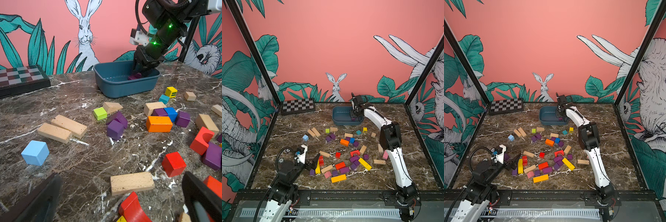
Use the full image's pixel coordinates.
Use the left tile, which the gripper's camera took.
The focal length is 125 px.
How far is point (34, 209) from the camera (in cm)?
6.8
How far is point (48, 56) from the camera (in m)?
0.514
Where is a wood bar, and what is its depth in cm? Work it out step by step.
Pixel: (131, 182)
Edges: (110, 186), (153, 179)
Size in pixels = √((153 − 110)² + (186 − 179)²) = 44 px
Real size ≈ 7.4 cm
Distance from the camera = focal length × real size ÷ size in pixels = 125 × 7.4 ÷ 44 = 21.0 cm
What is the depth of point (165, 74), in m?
0.631
